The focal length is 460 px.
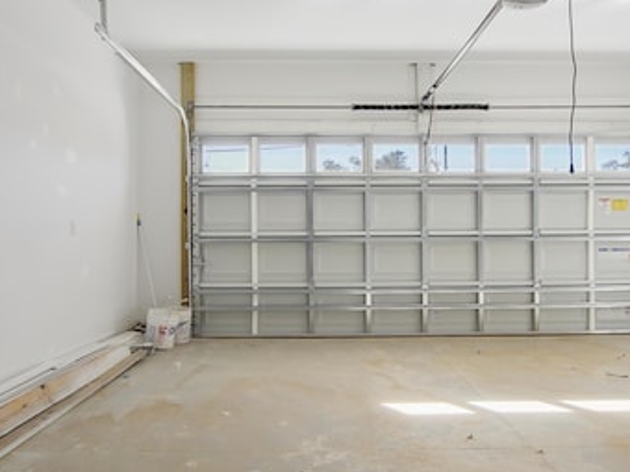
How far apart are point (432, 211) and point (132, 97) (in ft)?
12.6

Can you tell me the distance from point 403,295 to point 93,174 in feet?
11.9

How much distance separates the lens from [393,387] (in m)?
3.61

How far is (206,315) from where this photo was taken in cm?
562

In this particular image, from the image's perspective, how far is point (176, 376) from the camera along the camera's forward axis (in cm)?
400

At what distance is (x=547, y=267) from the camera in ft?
18.3

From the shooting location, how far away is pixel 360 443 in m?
2.63

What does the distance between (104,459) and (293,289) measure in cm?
323

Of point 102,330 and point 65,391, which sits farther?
point 102,330

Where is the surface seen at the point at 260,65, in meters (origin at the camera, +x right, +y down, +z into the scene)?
(-0.65, -2.08, 5.61)

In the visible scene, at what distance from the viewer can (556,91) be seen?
556 centimetres

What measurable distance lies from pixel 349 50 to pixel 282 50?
2.50ft

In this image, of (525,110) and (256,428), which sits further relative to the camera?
(525,110)

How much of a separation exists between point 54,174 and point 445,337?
437 centimetres

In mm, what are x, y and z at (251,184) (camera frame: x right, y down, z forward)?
(-758, -630, 5585)

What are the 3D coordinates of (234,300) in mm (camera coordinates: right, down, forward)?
(-961, 786, 5606)

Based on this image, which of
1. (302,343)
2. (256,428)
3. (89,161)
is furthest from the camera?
(302,343)

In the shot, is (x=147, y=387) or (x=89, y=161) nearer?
(x=147, y=387)

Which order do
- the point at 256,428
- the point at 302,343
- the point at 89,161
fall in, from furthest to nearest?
the point at 302,343, the point at 89,161, the point at 256,428

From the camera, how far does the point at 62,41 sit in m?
3.94

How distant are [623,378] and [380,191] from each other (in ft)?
10.1

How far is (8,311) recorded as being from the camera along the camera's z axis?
127 inches

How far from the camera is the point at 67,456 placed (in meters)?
2.54
